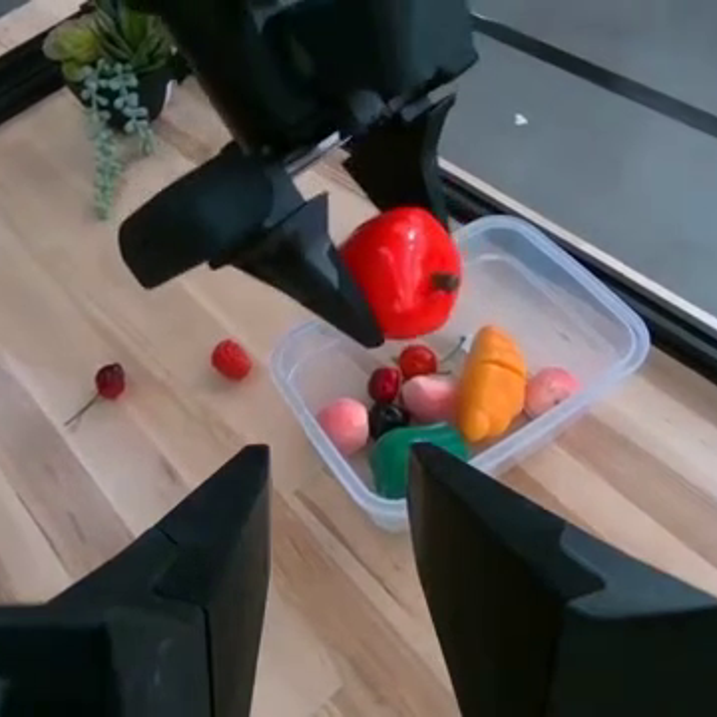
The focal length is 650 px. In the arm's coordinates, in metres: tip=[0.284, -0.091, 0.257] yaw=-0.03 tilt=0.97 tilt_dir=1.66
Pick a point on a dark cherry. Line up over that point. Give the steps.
Dark cherry: at (108, 379)
Where the gripper would land: (396, 692)
Offset right in the picture ≈ -0.177 m
Offset up in the picture ≈ 0.192 m
Picture right, in the arm's axes = (cos(yaw), sin(yaw)) = (cos(-0.03), sin(-0.03)) = (1.000, -0.030)
Picture up, in the arm's axes = (-sin(yaw), cos(yaw)) = (0.030, 1.000)
Move = offset right × picture right + offset up × picture up = -0.177 × (1.000, -0.030) + 0.192 × (0.030, 1.000) = (-0.171, 0.197) m
Goal = tip + move = (0.284, -0.091) + (-0.171, 0.197) = (0.113, 0.106) m
Length of the move = √((-0.171)² + 0.197²) = 0.261 m
Lined up already (within 0.02 m)? 0.261 ≥ 0.02, so no
